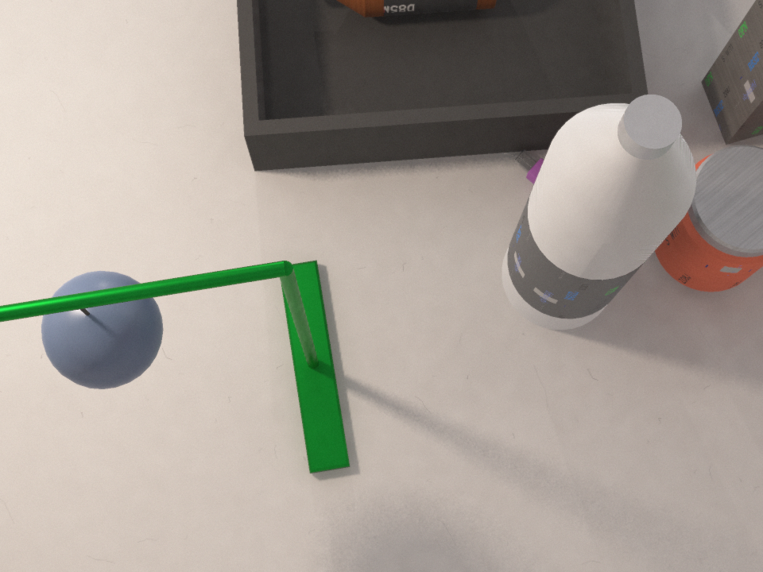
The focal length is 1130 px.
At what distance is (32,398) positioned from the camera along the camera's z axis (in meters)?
0.858

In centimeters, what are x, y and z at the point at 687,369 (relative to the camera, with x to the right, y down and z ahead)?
(23.4, 6.4, 86.6)

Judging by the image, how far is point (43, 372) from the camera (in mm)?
862

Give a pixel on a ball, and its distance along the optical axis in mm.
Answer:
(102,335), 606 mm

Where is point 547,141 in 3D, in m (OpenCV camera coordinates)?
(0.130, -0.113, 0.891)

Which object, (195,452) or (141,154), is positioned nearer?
(195,452)

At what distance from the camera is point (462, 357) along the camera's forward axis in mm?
867

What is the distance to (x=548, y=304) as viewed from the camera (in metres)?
0.808

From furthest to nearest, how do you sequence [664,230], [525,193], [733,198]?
[525,193] > [733,198] > [664,230]

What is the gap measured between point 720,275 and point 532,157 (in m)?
0.173

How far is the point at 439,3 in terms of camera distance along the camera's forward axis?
2.930 ft

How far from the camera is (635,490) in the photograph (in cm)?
84.3

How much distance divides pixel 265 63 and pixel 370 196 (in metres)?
0.142

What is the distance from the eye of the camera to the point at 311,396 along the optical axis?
847 millimetres

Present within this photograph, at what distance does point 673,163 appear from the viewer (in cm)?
61.5

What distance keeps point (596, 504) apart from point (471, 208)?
0.810 ft

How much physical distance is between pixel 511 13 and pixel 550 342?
10.88 inches

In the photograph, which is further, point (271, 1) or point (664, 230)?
point (271, 1)
